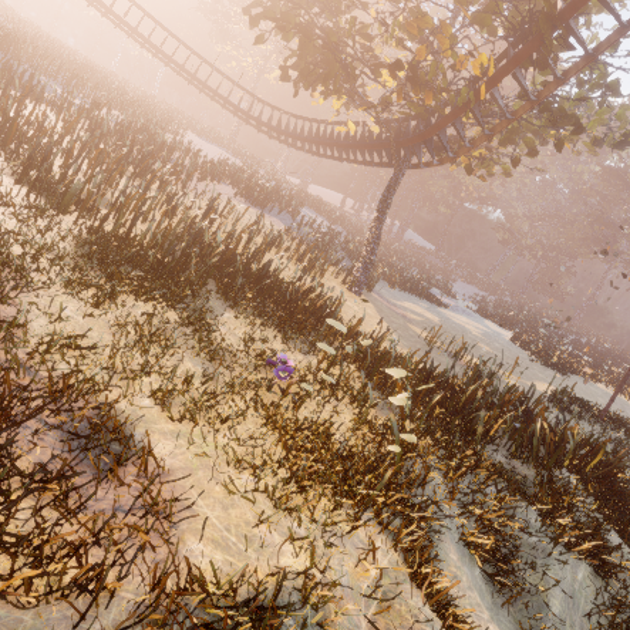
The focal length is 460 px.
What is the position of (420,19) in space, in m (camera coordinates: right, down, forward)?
(3.18, -9.08, 13.78)

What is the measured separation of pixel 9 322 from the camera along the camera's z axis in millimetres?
5515

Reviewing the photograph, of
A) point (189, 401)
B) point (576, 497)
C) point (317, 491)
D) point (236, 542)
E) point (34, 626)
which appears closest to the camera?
point (34, 626)

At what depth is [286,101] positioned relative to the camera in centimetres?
5931

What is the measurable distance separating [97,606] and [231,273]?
9.60 meters

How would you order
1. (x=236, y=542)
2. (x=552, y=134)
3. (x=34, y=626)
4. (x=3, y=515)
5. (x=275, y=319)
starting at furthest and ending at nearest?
(x=552, y=134) → (x=275, y=319) → (x=236, y=542) → (x=3, y=515) → (x=34, y=626)

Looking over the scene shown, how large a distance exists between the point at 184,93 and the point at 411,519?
252ft

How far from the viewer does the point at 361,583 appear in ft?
17.7

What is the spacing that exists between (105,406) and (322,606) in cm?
328

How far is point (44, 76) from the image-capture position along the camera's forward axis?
22.5m

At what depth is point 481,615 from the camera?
6899mm

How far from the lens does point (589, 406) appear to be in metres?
20.8

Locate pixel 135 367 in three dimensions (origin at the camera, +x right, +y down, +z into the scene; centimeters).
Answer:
(-282, 81, 696)

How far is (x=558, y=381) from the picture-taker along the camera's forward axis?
2456 centimetres

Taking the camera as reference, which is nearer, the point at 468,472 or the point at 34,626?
the point at 34,626

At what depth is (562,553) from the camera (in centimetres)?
821

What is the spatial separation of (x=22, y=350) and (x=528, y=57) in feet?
52.3

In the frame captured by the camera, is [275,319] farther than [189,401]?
Yes

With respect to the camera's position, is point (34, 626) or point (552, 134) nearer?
point (34, 626)

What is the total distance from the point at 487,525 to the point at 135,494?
5670mm

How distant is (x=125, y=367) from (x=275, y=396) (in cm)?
341

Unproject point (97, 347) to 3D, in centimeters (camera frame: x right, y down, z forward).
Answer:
(-319, 47, 644)

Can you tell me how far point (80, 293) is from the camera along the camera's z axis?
7.41 metres
